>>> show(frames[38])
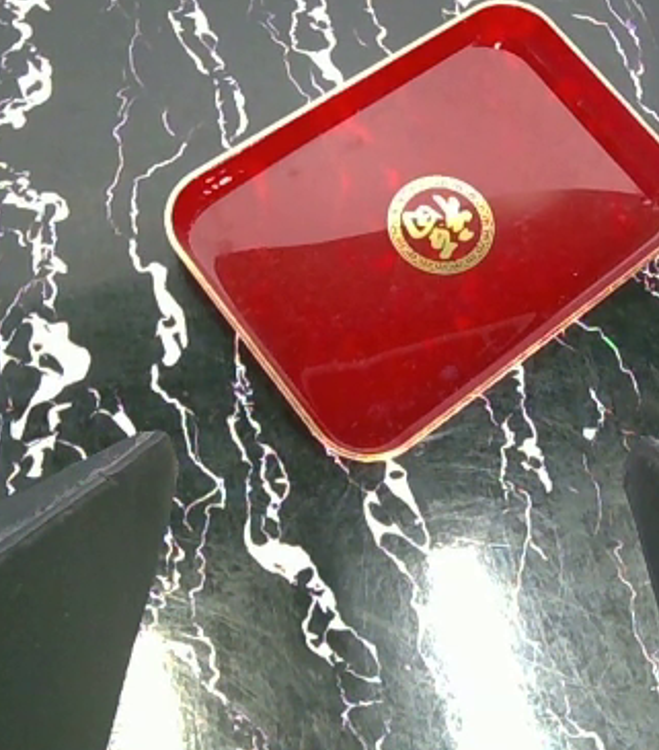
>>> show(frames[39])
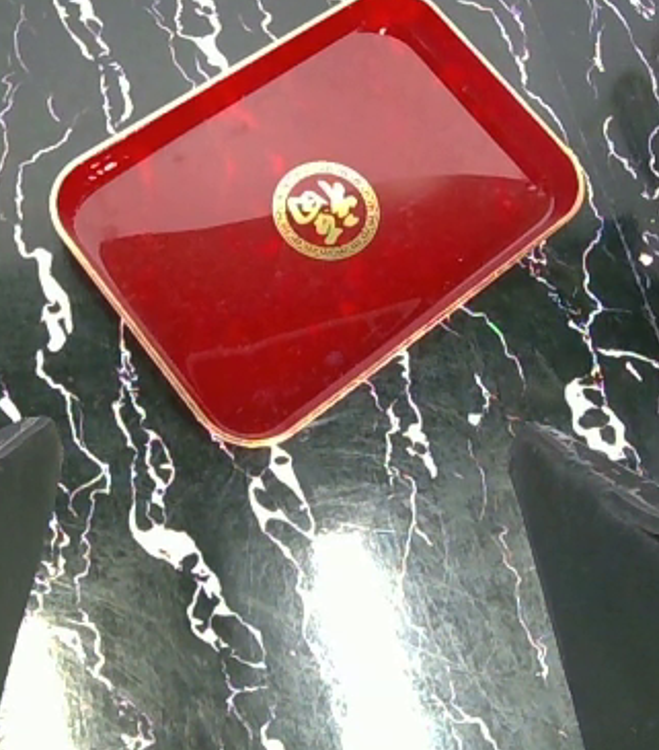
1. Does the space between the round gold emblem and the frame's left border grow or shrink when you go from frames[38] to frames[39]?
shrink
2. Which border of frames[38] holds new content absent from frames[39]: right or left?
left
